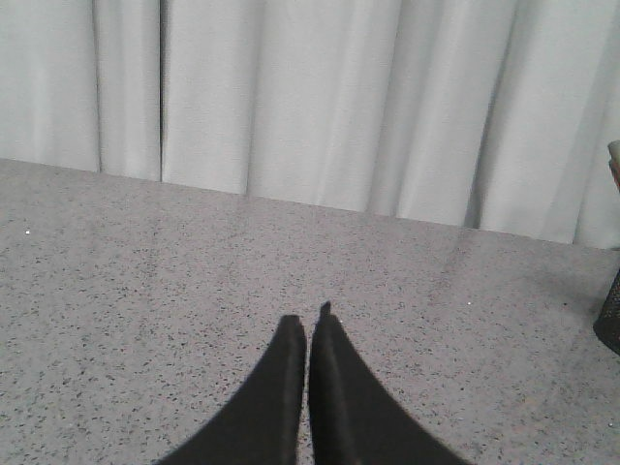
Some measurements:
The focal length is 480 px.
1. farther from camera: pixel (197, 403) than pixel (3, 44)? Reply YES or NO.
NO
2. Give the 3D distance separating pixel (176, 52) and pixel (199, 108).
Just about 65 millimetres.
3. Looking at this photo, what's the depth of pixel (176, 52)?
The camera is 541 millimetres from pixel (176, 52).
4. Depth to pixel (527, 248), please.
I'd estimate 602 millimetres.
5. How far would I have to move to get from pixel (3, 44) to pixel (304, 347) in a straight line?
I get 607 millimetres.
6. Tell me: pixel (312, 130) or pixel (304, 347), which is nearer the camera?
Pixel (304, 347), it seems.
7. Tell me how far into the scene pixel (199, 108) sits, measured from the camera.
I'd estimate 566 millimetres.
